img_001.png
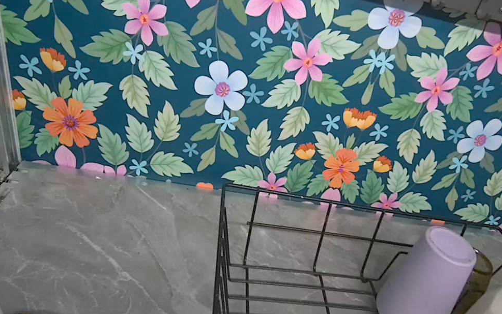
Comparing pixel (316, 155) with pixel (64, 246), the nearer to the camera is pixel (64, 246).
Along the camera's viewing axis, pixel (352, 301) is 0.511 metres out.
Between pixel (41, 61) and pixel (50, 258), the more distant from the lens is pixel (41, 61).
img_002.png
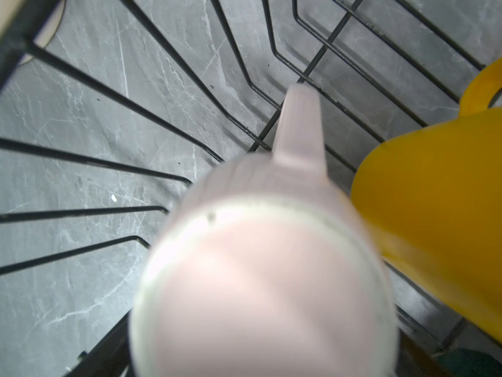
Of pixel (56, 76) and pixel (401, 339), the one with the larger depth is pixel (56, 76).
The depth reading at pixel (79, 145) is 0.172 metres.
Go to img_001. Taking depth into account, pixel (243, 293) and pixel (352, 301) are 0.164 metres apart.
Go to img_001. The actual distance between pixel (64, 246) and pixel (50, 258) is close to 0.023 metres.
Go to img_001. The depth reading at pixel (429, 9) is 0.530 metres.
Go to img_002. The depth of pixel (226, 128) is 0.167 metres.
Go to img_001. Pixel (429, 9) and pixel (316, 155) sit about 0.297 metres from each other.
